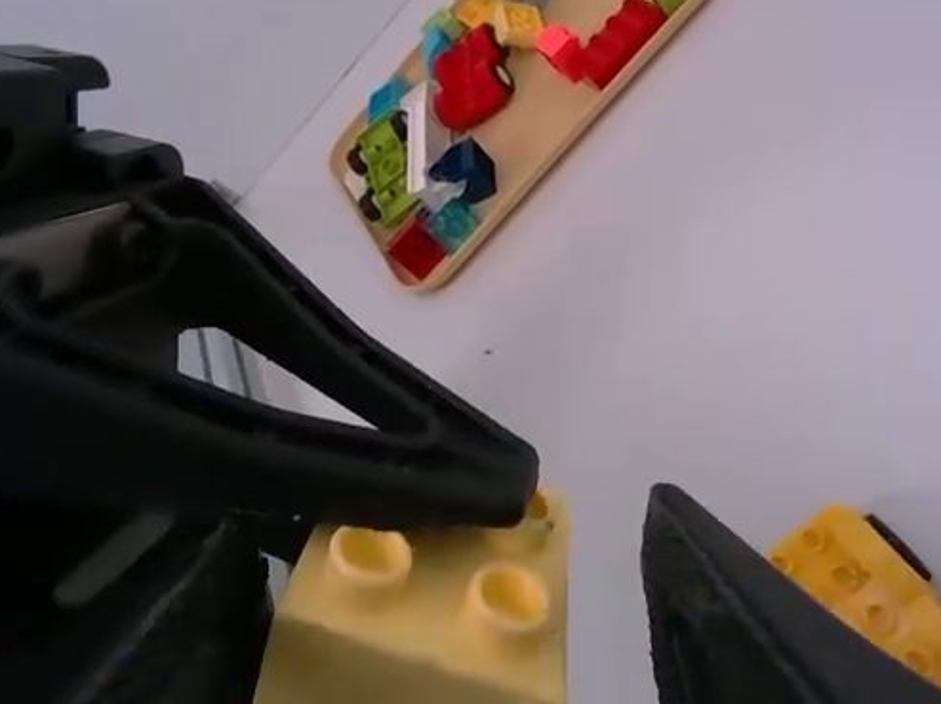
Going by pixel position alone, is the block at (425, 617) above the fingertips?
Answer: No.
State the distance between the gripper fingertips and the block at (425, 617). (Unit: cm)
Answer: Around 1.4 cm, I'd say.
